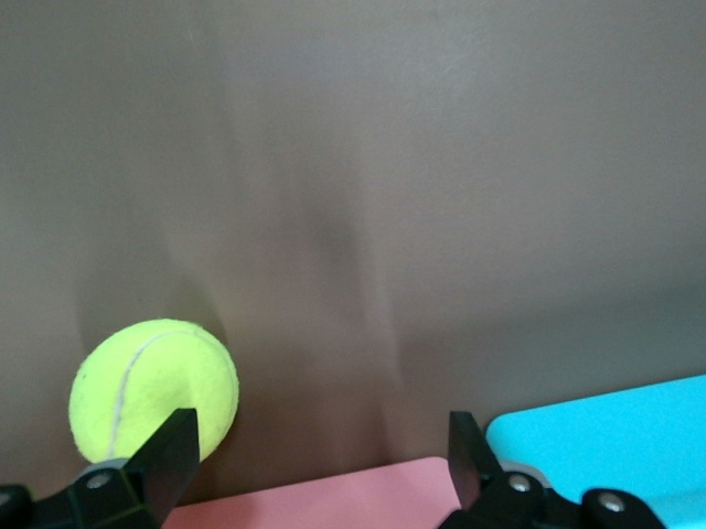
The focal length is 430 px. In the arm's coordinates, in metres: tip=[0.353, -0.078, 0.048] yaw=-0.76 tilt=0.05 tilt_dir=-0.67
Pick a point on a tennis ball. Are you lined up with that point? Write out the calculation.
Tennis ball: pixel (160, 366)
Spot straight below the gripper: (328, 372)
Error right in the image ~ -0.063 m
Error up in the image ~ 0.023 m
Image right, in the arm's axes = (cos(yaw), sin(yaw)) = (cos(-0.76), sin(-0.76)) = (0.725, -0.689)
Image up, in the arm's axes = (-sin(yaw), cos(yaw)) = (0.689, 0.725)
Move = error right * image right + error up * image up = -0.063 * (0.725, -0.689) + 0.023 * (0.689, 0.725) = (-0.030, 0.060) m
Target = tip + move = (0.353, -0.078) + (-0.030, 0.060) = (0.323, -0.018) m
Length of the move = sqrt((-0.030)**2 + 0.060**2) = 0.067 m
Lined up (within 0.02 m)? 0.067 >= 0.02, so no
